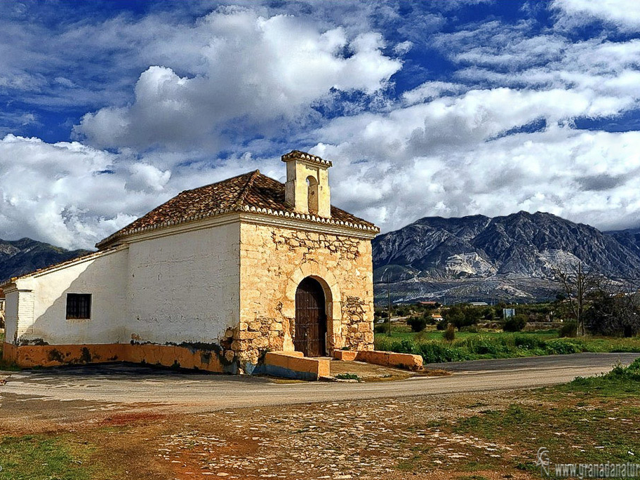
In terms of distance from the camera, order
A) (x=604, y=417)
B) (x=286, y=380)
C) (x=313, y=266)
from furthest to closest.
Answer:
(x=313, y=266) → (x=286, y=380) → (x=604, y=417)

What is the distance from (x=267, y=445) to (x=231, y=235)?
8.84 metres

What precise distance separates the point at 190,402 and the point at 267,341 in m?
5.00

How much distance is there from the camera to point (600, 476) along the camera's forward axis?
5.47 meters

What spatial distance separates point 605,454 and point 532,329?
125 ft

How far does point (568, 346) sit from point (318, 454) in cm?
2142

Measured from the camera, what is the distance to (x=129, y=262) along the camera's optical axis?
742 inches

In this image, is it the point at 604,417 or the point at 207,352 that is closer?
the point at 604,417

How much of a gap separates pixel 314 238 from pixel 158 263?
4849 millimetres

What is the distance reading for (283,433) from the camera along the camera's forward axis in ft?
24.1

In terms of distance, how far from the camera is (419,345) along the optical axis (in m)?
21.0

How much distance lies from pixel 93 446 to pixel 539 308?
58.5 m

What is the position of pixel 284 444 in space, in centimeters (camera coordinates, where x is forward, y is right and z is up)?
(676, -41, -237)

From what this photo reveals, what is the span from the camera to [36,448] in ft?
21.2

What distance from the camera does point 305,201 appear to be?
16.9 metres

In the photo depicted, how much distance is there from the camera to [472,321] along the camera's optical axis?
46105 mm

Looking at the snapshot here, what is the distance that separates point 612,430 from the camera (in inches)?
282

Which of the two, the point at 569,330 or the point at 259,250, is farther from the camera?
the point at 569,330

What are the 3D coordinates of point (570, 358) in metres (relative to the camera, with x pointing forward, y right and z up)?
(20.77, 8.92, -4.23)

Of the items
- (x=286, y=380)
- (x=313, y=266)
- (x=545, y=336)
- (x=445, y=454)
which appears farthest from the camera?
(x=545, y=336)

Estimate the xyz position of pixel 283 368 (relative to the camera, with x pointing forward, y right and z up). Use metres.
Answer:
(14.11, -0.88, -3.10)

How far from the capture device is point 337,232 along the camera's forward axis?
17.3m

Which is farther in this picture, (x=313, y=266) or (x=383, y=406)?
(x=313, y=266)
